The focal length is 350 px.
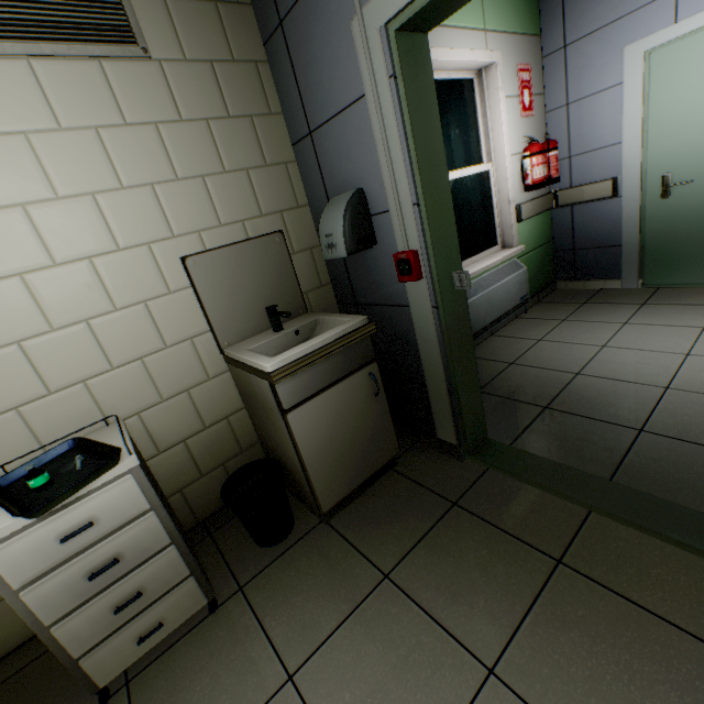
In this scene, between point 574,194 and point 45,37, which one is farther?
point 574,194

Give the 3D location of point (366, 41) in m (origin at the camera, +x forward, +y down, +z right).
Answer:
(1.42, -1.25, 0.06)

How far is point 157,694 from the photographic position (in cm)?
135

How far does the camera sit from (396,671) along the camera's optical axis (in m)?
1.22

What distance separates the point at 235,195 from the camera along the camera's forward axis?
1917 millimetres

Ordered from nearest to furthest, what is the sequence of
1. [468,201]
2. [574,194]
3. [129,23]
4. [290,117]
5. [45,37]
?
[45,37] < [129,23] < [290,117] < [468,201] < [574,194]

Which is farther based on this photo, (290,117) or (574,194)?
(574,194)

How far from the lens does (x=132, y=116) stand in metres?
1.60

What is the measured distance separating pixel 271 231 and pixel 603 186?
11.6 ft

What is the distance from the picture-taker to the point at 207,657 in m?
1.43

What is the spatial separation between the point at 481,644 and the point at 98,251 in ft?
7.21

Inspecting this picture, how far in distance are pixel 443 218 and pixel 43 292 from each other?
179 centimetres

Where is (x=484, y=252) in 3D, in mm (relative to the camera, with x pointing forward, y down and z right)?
(3559, -1006, 1340)

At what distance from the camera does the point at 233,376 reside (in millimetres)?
2000

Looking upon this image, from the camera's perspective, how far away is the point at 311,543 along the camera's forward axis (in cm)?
181

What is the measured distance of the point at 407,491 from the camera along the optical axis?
6.45 feet

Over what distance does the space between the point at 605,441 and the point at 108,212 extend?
9.01ft

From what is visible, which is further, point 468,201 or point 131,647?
point 468,201

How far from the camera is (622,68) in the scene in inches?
125

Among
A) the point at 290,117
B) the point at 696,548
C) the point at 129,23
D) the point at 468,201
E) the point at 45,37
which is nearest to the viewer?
the point at 696,548

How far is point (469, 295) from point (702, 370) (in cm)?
162

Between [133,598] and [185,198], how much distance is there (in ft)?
5.79

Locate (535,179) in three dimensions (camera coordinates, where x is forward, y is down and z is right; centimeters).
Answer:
(346, -169, 180)
